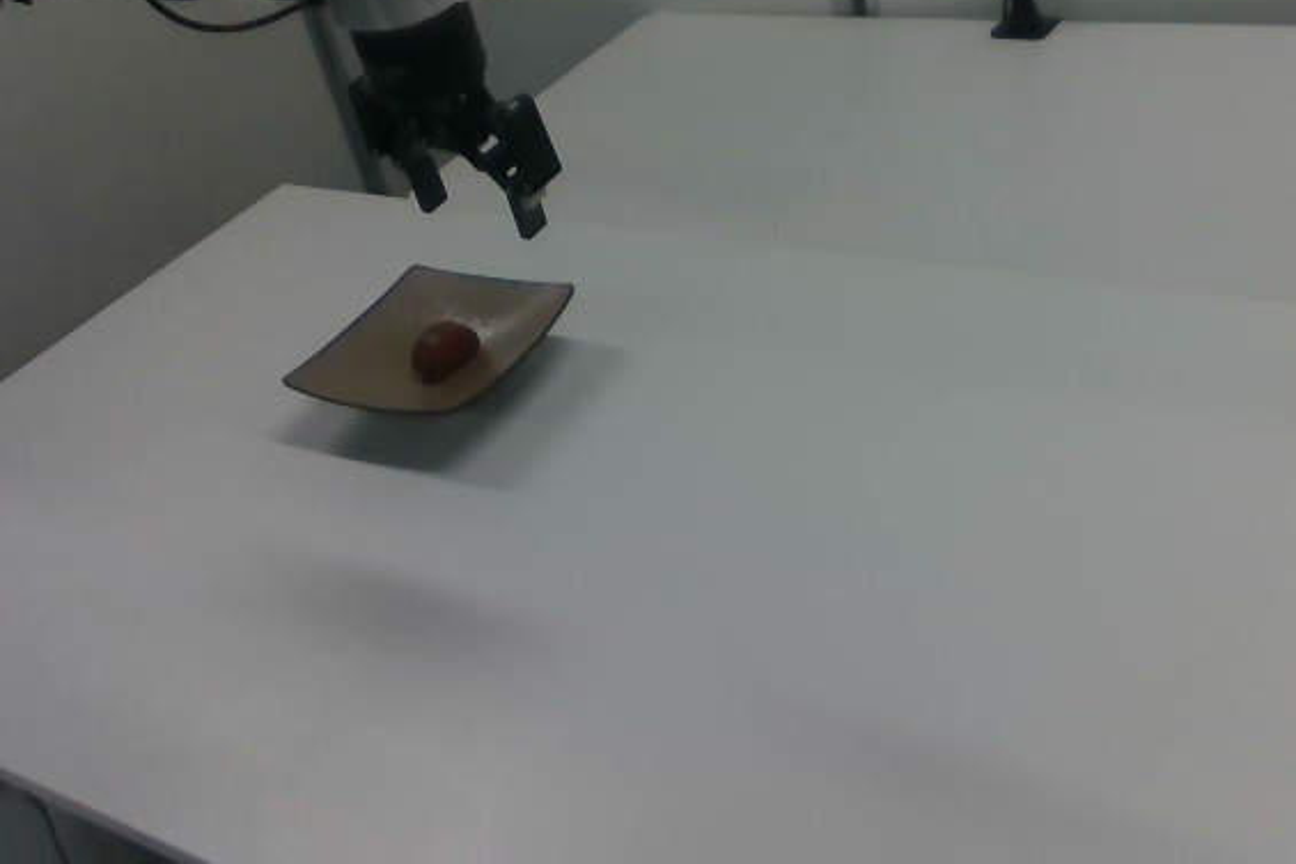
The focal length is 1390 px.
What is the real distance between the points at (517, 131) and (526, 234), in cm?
8.6
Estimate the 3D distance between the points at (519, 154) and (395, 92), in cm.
8.4
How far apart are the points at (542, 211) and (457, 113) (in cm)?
8.7
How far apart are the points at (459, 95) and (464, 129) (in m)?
0.026
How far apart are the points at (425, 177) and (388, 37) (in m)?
0.146
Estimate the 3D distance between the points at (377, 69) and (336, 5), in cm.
4.7
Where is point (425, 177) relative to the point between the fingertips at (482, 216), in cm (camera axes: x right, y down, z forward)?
-4.1, -2.7, 0.6
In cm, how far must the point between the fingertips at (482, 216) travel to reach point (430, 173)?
5.0
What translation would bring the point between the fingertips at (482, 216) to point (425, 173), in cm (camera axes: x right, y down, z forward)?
-4.1, -3.1, 0.5
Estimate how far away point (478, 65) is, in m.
0.870
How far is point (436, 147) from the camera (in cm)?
91.5
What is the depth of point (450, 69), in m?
0.851
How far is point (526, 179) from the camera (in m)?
0.882
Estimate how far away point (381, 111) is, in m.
0.937
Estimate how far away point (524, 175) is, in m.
0.880
